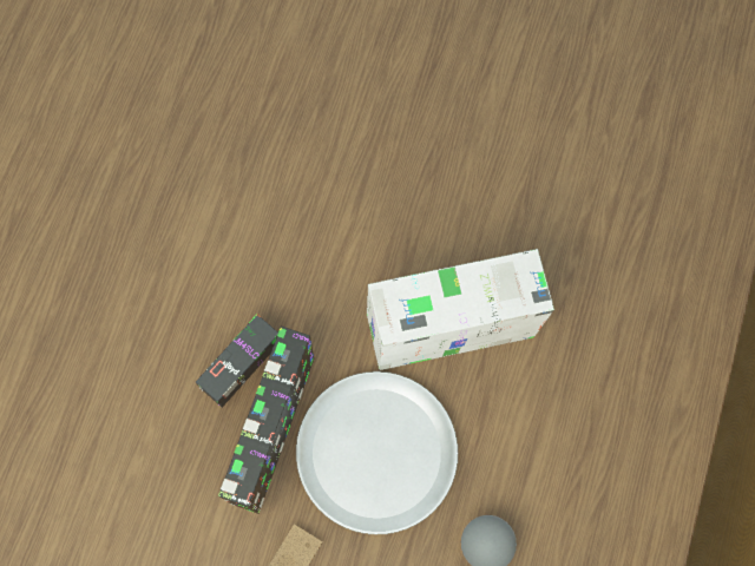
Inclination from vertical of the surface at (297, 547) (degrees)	90
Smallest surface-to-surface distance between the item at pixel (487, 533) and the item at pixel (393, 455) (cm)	3.6
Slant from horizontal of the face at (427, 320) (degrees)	0
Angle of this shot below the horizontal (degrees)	74
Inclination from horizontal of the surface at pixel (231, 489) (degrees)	0
